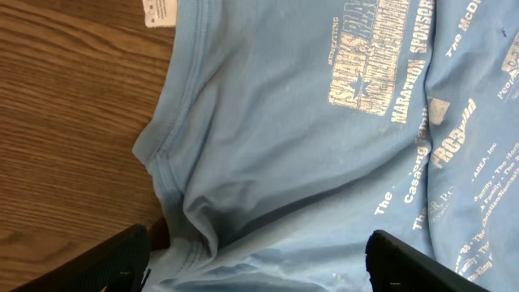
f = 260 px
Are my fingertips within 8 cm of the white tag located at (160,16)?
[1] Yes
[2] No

[2]

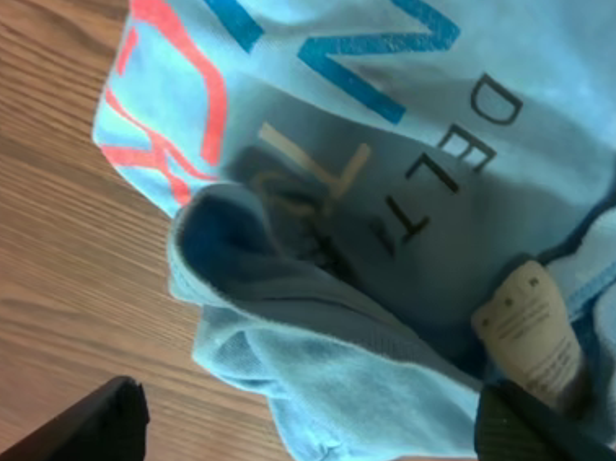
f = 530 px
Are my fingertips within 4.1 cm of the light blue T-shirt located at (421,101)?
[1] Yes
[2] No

[2]

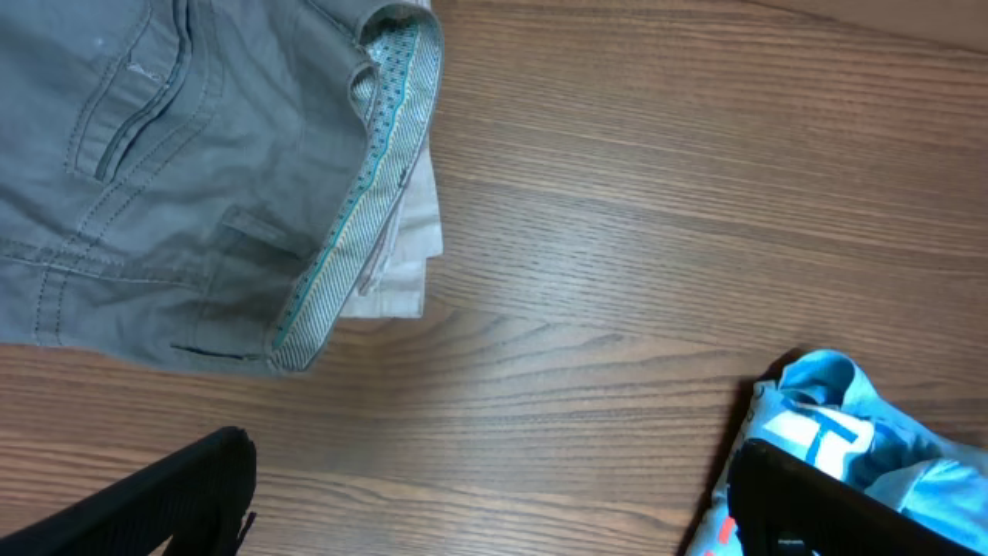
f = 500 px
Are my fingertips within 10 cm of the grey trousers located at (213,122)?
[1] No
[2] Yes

[1]

